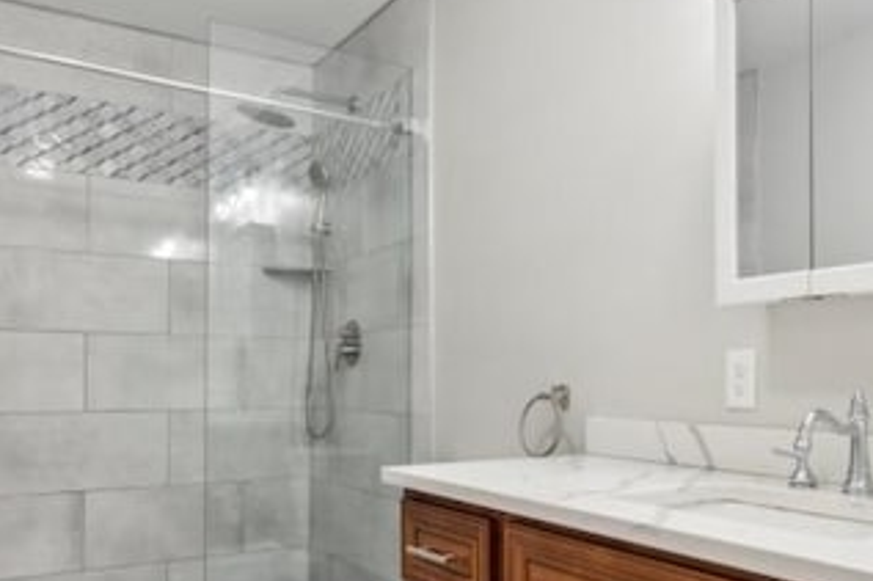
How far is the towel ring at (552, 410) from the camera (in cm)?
223.4
